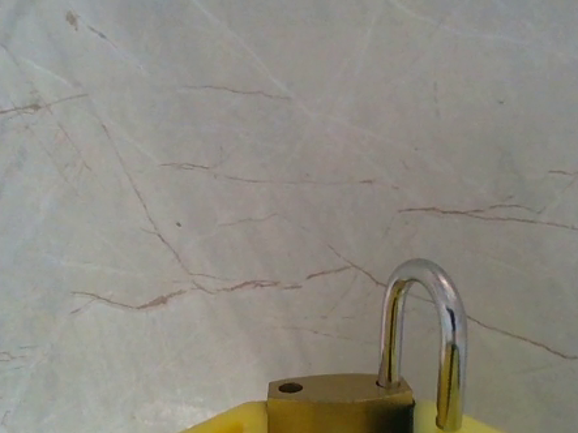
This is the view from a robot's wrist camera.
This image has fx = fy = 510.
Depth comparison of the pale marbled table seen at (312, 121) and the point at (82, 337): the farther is the point at (82, 337).
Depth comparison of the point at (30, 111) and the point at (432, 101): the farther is the point at (30, 111).
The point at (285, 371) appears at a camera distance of 0.111 m.
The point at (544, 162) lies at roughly 0.091 m from the camera.
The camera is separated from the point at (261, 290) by 0.111 m.
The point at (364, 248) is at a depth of 0.103 m.
